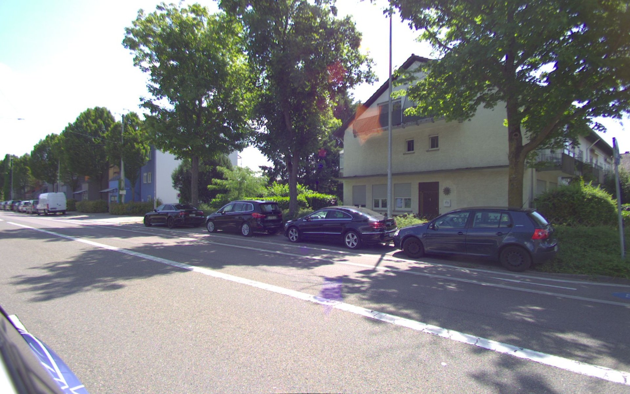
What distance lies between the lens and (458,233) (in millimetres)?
8616

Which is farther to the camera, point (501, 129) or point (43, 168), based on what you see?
point (43, 168)

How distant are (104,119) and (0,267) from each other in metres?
42.9

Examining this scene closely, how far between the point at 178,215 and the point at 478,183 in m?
16.6

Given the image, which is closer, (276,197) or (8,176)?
(276,197)

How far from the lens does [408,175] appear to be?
1966cm

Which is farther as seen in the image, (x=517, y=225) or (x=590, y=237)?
(x=590, y=237)

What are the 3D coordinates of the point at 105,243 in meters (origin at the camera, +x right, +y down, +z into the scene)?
(-6.98, 1.58, 11.15)

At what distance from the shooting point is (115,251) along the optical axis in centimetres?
941

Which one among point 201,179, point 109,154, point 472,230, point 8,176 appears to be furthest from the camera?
point 8,176

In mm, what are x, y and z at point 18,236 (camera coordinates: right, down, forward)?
(-12129, 1634, 13628)

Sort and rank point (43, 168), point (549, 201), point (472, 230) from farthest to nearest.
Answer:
point (43, 168) → point (549, 201) → point (472, 230)

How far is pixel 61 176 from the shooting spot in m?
50.1

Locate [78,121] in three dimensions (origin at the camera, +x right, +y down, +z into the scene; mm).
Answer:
(-29871, -9301, 42287)

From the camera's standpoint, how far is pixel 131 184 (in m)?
36.9

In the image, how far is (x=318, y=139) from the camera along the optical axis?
15.3 meters

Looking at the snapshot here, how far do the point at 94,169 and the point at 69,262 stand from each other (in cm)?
3994

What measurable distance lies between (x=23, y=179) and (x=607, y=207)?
89.5m

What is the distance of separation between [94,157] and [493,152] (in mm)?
44562

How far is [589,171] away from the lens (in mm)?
18892

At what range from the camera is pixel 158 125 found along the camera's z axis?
2005cm

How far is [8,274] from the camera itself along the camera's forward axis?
646 cm

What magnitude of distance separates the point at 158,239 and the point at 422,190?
14627mm
